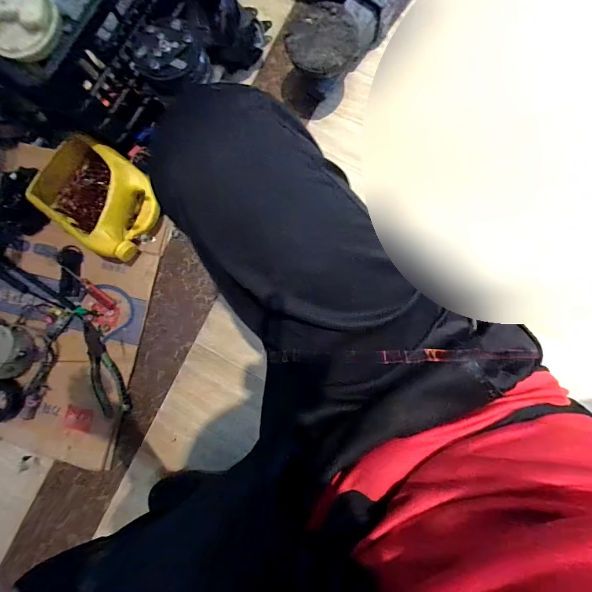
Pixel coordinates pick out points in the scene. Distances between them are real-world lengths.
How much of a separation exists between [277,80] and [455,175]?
0.51 metres

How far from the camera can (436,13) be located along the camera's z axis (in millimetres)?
817

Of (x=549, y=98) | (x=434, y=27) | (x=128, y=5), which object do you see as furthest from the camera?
(x=549, y=98)

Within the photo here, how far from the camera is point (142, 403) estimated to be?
0.73 metres

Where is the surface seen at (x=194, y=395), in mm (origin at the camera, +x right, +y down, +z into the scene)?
(-203, 200, 745)

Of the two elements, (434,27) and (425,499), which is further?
(434,27)

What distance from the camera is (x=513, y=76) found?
913 millimetres

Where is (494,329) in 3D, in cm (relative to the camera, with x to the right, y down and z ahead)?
(17.4, 3.0, 32.5)

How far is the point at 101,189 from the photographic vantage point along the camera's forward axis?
31.50 inches

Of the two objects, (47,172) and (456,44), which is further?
(456,44)

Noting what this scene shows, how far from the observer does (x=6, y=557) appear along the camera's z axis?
2.320 feet

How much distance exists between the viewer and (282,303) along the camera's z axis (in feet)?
0.99

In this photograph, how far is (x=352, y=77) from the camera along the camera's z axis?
792mm

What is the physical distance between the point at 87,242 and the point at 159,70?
1.148 feet

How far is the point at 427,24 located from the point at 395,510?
0.96m

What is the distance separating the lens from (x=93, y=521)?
724 mm

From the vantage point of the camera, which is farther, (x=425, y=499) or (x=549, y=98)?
(x=549, y=98)

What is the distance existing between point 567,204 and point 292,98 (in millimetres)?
709

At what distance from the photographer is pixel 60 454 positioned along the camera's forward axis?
0.70 metres

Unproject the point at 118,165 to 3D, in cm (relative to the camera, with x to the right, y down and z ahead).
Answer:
(-34.5, -25.4, 72.1)

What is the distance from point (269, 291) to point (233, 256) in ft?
0.13

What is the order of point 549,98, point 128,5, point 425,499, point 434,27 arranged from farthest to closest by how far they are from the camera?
1. point 549,98
2. point 434,27
3. point 128,5
4. point 425,499

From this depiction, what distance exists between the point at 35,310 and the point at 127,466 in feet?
1.28
